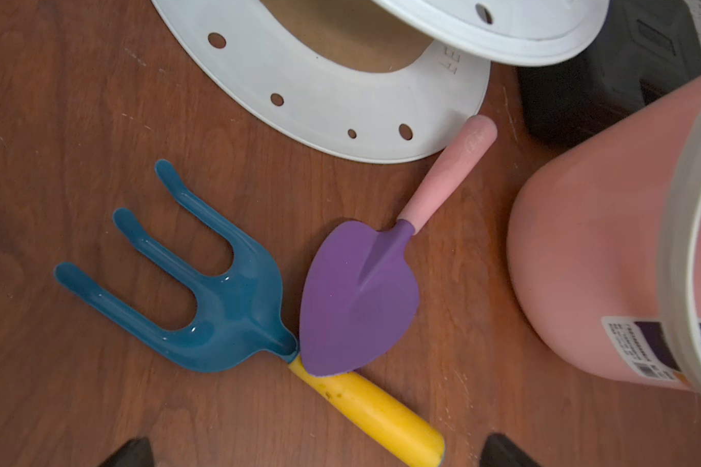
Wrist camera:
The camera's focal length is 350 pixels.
**Question:** In order to align with the round pink plastic bucket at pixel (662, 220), should the arm translate left or right?
**Answer:** right

**Question:** In order to align with the purple trowel, should the arm translate left or right?
**Answer:** right

**Question:** What advance is still needed to bring the fingertips level with the purple trowel (cm)?
**Answer:** 11 centimetres

